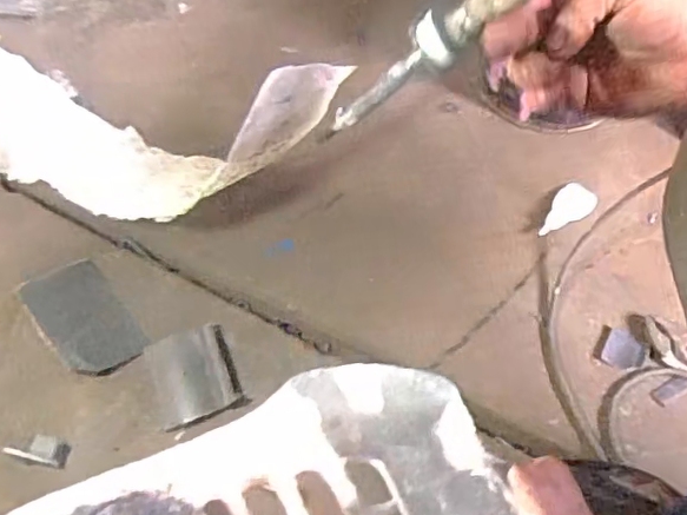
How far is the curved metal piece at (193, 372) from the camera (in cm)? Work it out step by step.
Edges: (180, 332), (207, 420)
Physical size: about 7.7 cm
Size in the image = sqrt((207 - 180)^2 + (420 - 332)^2) = 92 px
Focal length: about 670 px
Distance = focal length * physical size / size in the image = 670 * 7.7 / 92 = 56.1 cm
